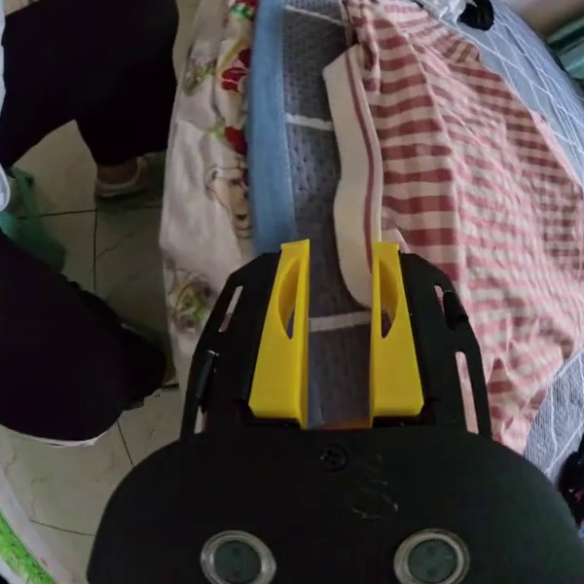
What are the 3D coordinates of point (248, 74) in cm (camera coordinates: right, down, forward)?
(-4.9, -18.6, 19.3)

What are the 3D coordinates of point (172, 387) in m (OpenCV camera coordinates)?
(-0.264, 0.211, 0.568)

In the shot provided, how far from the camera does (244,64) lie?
7.84 inches

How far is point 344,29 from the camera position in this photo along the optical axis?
0.713 feet

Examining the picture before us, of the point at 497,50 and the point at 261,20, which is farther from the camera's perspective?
the point at 497,50

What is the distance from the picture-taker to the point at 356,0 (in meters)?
0.19

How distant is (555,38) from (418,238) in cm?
184.7

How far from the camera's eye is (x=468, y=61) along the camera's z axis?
25.0 centimetres

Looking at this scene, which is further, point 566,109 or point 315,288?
point 566,109

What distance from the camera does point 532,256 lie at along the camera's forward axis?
0.28 m

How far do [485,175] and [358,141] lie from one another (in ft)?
0.62

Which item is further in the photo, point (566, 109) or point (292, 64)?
point (566, 109)

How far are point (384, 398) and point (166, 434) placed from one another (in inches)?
25.73

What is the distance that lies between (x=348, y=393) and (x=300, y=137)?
0.678ft

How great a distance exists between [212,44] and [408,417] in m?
0.33

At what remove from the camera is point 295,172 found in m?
0.20

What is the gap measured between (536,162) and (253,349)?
498 mm

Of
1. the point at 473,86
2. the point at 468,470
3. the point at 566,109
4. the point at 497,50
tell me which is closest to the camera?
the point at 468,470

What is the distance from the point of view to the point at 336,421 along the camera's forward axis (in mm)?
196

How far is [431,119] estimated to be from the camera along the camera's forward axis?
18.4 centimetres

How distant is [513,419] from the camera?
207 mm

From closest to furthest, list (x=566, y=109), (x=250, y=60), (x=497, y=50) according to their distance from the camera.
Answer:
(x=250, y=60) → (x=497, y=50) → (x=566, y=109)

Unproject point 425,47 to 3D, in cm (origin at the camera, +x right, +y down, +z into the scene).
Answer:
(17.2, -34.2, 24.9)
